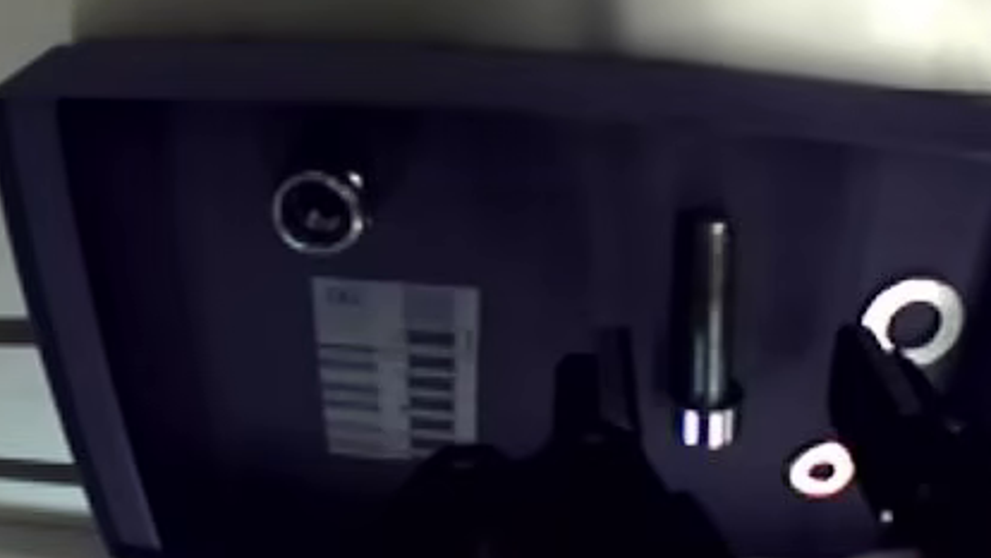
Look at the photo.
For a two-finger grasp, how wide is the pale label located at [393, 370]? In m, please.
Around 0.036 metres.
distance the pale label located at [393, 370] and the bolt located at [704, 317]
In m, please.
Around 0.070 metres.
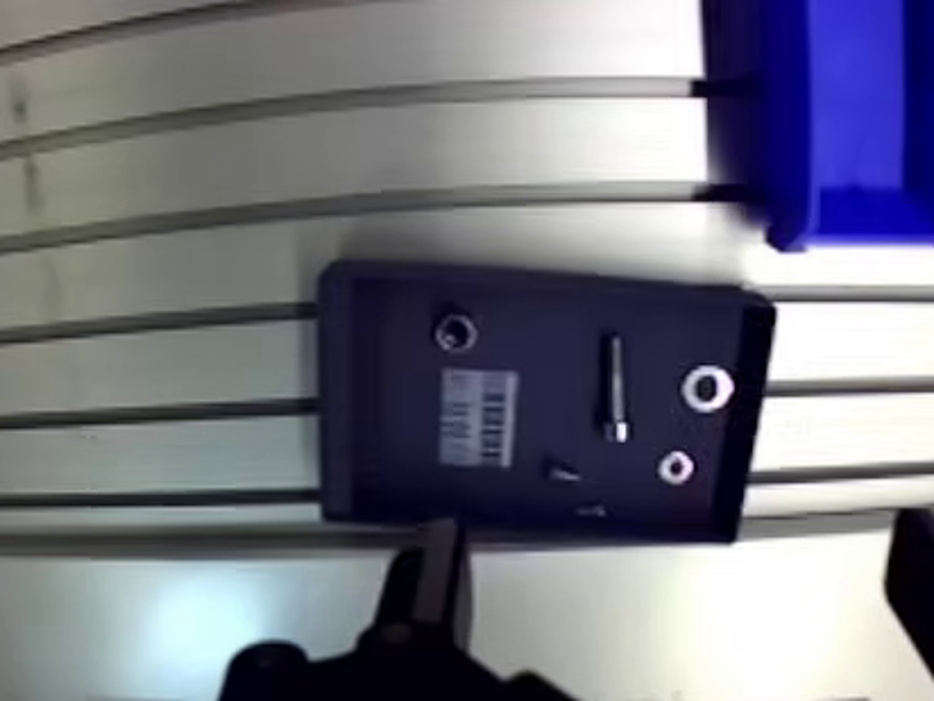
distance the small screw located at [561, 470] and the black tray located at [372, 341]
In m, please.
Around 0.113 metres.
